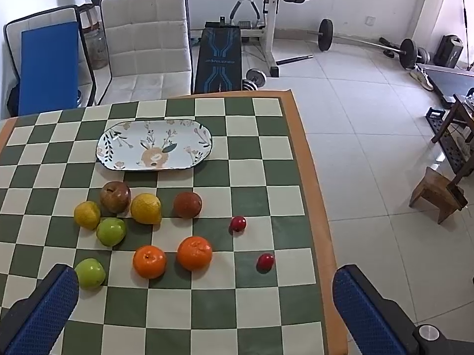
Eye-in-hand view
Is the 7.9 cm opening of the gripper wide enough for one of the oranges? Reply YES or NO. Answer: YES.
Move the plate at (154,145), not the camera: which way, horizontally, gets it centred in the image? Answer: Right.
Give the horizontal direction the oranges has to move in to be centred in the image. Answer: Right.
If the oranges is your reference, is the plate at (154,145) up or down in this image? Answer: Up.
